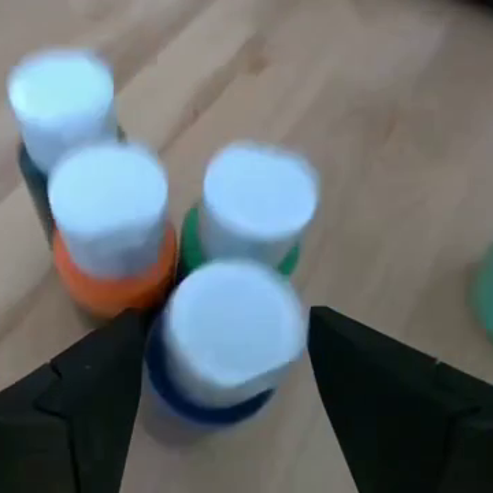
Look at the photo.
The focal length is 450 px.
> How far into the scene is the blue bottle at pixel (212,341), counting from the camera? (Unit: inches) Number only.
3.4
